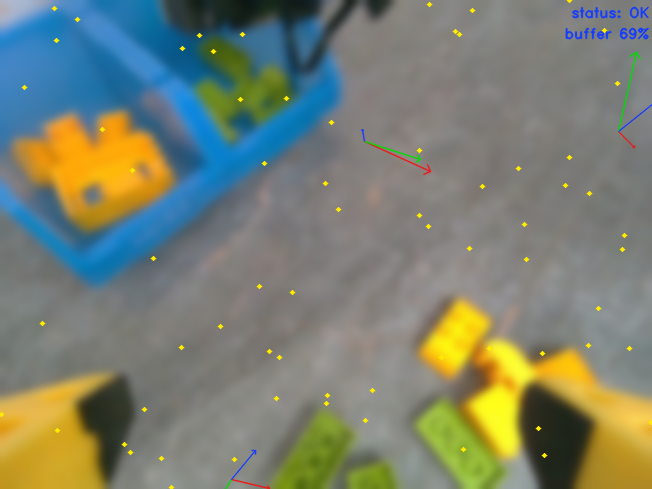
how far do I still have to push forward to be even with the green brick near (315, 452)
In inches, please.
About 4.8in
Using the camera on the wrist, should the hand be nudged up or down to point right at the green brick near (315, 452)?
Down
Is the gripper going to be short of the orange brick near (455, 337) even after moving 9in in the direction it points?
No
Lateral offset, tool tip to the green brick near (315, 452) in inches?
Left: 0.3in
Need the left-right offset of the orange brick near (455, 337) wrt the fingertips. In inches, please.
Right: 4.1in
